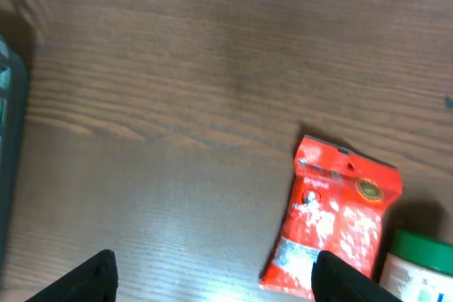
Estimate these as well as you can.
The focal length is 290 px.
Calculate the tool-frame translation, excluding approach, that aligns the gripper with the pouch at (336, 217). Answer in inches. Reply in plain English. The gripper should go 4.9 inches to the right and 4.0 inches down.
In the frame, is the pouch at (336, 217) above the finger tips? Yes.
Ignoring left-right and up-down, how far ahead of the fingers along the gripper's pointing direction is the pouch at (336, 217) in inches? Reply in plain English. About 6.5 inches along the axis.
